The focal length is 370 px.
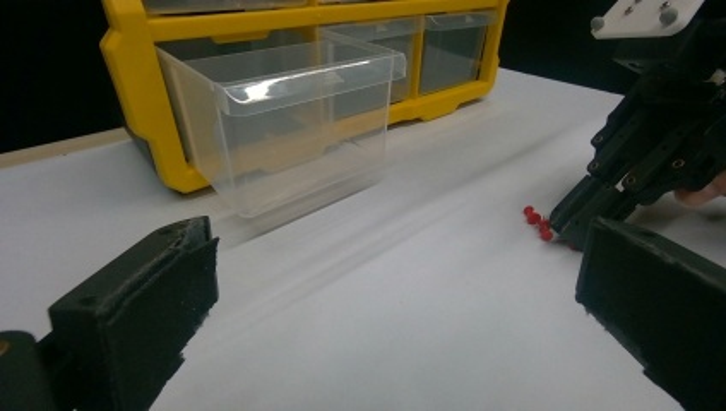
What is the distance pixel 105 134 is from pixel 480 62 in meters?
0.426

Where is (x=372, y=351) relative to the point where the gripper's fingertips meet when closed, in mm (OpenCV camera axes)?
(-5, 62, 63)

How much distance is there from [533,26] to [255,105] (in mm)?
546

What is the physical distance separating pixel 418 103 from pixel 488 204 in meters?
0.158

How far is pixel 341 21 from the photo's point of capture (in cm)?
29.4

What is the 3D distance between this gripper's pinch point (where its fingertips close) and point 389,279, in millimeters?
108

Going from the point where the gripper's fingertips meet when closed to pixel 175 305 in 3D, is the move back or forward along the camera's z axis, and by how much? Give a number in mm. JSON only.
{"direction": "back", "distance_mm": 37}

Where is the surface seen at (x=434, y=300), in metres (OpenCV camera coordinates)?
(0.039, 0.052, 0.204)

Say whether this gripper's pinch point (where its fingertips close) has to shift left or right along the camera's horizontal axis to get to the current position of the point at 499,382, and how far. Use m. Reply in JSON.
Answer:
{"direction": "right", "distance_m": 0.051}

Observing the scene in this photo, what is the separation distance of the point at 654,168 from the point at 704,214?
0.124 meters

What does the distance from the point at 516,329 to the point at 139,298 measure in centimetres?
17.7

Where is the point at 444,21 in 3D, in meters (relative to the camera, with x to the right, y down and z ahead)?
(0.080, -0.181, 0.364)

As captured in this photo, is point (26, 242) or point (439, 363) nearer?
point (439, 363)

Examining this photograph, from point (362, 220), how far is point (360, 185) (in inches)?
1.78

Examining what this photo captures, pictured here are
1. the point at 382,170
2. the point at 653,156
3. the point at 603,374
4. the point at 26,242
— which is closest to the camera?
the point at 603,374

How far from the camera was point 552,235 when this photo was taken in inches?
9.61

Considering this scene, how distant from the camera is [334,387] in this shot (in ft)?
0.531

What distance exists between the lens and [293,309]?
19.7 cm

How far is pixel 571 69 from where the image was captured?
0.546 m

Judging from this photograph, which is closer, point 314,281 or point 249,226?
point 314,281

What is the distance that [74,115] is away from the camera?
385mm

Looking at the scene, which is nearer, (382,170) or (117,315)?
(117,315)

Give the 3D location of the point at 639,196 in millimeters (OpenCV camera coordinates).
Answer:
(155, -5, 207)

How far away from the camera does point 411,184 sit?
302 millimetres

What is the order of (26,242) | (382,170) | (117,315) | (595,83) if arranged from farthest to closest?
(595,83) → (382,170) → (26,242) → (117,315)

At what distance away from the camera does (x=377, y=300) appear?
20.3 centimetres

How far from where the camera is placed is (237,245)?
237 mm
